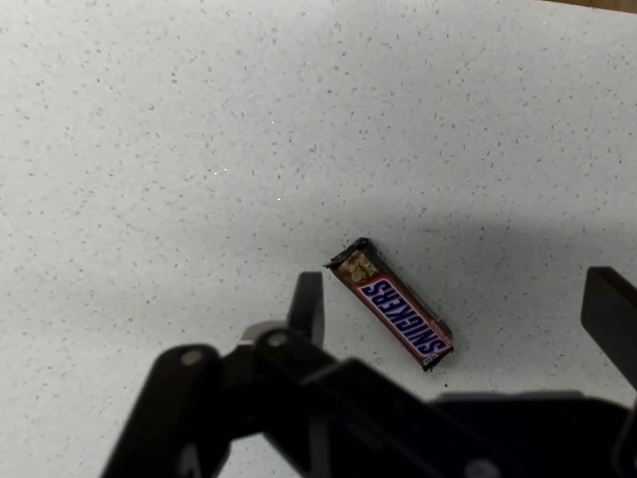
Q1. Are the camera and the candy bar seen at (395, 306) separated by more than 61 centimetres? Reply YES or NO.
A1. NO

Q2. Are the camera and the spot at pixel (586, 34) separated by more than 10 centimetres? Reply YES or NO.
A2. YES

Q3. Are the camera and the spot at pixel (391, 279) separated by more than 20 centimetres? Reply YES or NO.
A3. YES

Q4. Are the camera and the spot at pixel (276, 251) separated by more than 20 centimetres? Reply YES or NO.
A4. YES

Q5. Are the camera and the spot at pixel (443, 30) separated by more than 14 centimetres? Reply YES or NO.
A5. YES

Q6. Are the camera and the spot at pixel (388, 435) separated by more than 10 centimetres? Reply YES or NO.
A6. NO

